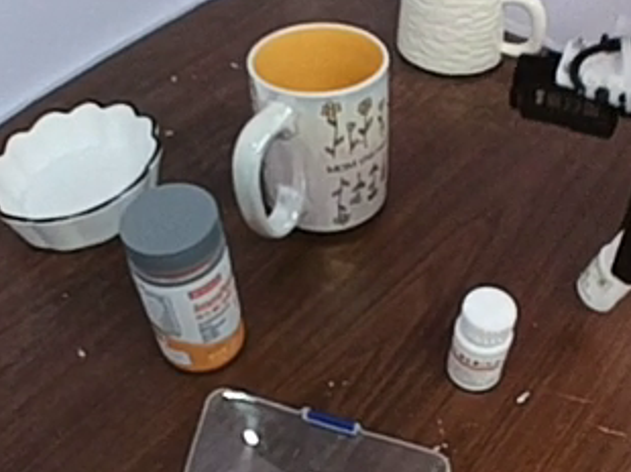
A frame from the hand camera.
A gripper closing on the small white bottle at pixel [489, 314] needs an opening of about three centimetres.
